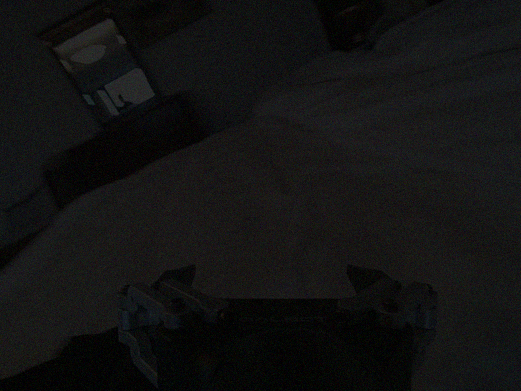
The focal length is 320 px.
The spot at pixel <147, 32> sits 10.0 ft from the camera.
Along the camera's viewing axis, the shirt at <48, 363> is 1.4 ft out.
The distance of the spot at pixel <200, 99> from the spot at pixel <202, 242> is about 10.0 ft.
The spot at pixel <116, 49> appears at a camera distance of 10.1 ft.
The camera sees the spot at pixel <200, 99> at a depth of 10.9 ft.
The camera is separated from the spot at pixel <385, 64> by 2.2 ft.
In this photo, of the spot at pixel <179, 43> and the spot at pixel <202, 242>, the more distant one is the spot at pixel <179, 43>.
